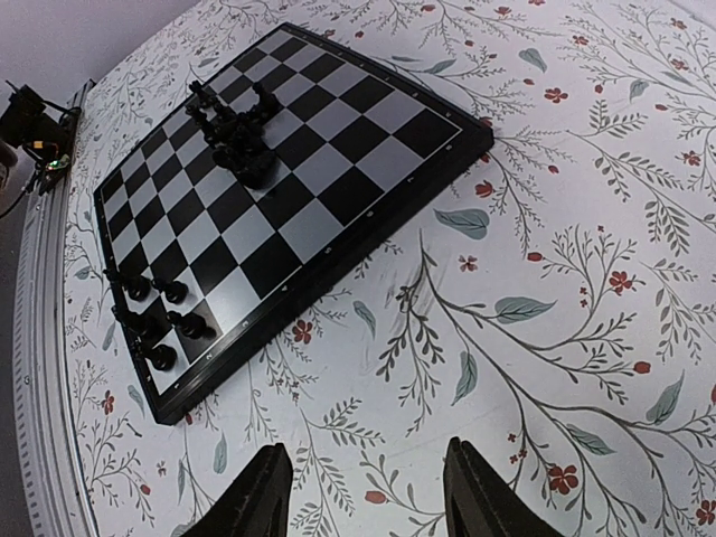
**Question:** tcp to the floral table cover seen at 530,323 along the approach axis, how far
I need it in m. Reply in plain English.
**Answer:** Roughly 0.089 m.

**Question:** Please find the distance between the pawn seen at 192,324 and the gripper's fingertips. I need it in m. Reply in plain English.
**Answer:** About 0.165 m straight-line.

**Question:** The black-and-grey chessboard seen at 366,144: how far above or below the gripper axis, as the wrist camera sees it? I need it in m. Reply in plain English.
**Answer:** I'd say 0.057 m up.

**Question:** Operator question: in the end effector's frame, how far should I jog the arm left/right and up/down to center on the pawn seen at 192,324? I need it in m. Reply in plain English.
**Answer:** To center the pawn seen at 192,324 on the tool axis, the gripper moves 0.104 m left and 0.040 m down.

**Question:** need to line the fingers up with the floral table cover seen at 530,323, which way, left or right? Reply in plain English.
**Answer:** Hmm, right.

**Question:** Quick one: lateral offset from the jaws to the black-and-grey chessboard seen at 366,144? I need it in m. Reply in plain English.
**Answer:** Roughly 0.004 m right for the black-and-grey chessboard seen at 366,144.

